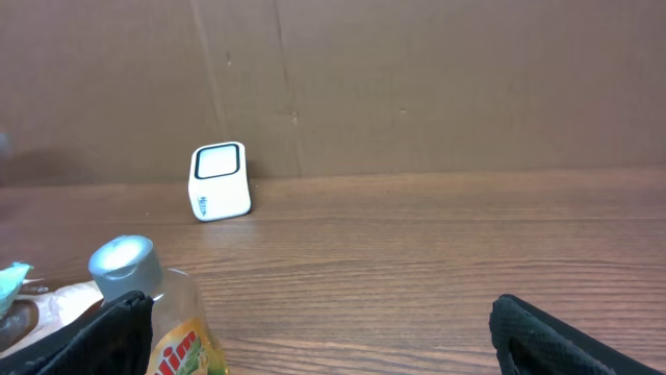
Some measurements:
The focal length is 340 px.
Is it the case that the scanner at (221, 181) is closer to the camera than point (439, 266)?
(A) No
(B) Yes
(A)
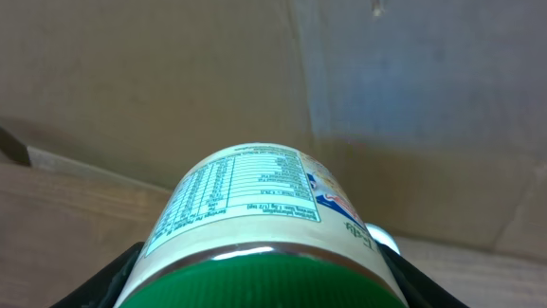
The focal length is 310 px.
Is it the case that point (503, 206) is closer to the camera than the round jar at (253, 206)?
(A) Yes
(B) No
(B)
